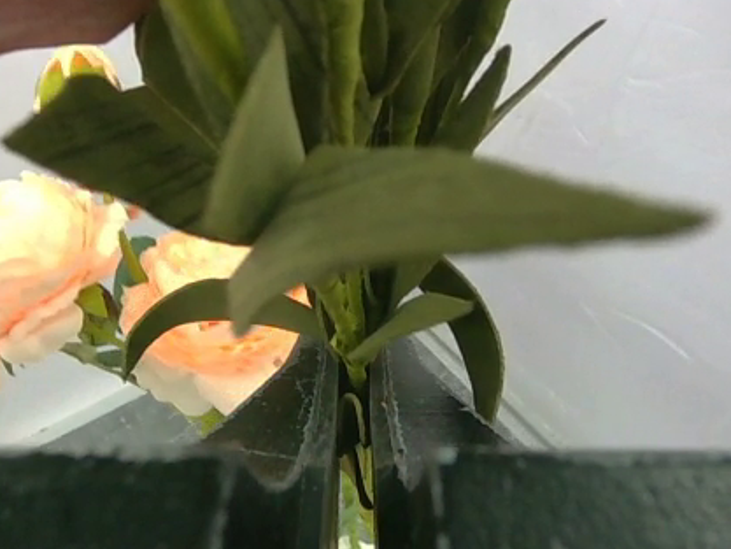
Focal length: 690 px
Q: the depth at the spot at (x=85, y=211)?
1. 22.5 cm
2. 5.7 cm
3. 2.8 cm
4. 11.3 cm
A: 1.
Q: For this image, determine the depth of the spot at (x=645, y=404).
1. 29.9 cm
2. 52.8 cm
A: 2.
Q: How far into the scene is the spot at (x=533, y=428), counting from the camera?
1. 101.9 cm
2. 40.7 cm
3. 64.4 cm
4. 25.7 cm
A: 3.
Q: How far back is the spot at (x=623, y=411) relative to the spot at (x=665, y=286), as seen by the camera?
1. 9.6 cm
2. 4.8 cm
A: 1.
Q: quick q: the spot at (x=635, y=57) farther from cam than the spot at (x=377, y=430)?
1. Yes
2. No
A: 1.
